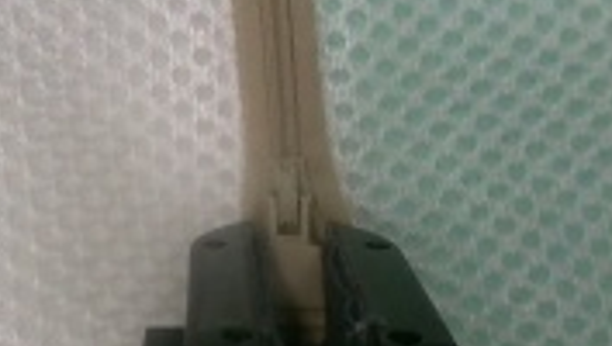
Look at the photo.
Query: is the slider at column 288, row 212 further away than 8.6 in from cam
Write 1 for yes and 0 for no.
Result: 0
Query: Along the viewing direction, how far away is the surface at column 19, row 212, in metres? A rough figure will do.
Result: 0.12 m.
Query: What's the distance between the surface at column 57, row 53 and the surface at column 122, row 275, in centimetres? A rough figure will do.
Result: 4 cm.
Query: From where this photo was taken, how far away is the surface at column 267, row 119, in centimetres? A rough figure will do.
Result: 10 cm.
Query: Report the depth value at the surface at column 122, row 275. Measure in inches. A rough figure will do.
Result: 5 in.
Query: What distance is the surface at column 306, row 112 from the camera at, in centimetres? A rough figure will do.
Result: 10 cm.
